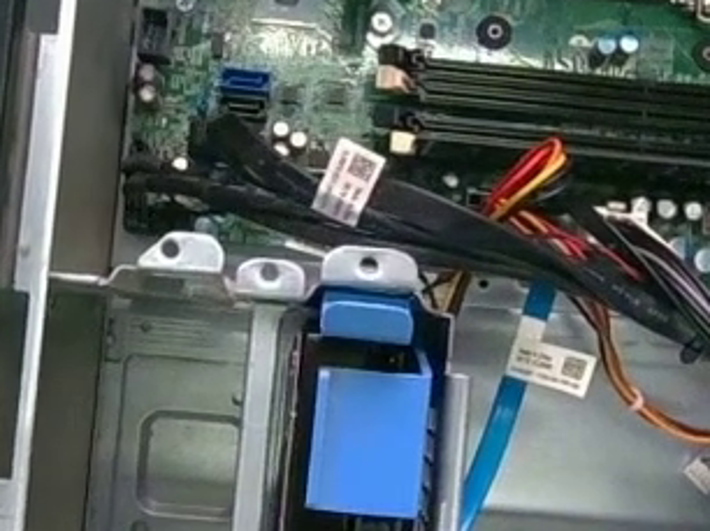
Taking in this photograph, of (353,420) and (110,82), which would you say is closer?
(353,420)

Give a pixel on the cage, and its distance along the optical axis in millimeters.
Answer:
[182,446], 317 millimeters

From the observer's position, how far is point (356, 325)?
6.49 inches

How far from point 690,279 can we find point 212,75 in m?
0.165

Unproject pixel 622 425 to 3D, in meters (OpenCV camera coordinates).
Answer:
(0.094, 0.057, 0.325)

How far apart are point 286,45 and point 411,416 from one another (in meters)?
0.180

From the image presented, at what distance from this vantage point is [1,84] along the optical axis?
15.1 centimetres

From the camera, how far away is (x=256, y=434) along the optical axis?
0.169 m

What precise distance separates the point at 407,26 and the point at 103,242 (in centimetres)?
12.5

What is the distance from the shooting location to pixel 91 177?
262mm

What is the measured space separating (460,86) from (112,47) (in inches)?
4.39

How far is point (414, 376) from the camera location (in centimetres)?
16.9

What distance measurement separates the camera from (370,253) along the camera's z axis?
0.550 feet

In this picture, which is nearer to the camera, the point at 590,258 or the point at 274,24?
the point at 590,258

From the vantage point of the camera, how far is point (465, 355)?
1.051 ft

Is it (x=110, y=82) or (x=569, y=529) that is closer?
(x=110, y=82)

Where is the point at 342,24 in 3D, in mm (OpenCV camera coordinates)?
(-4, -81, 314)

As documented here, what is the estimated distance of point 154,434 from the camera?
0.316 metres
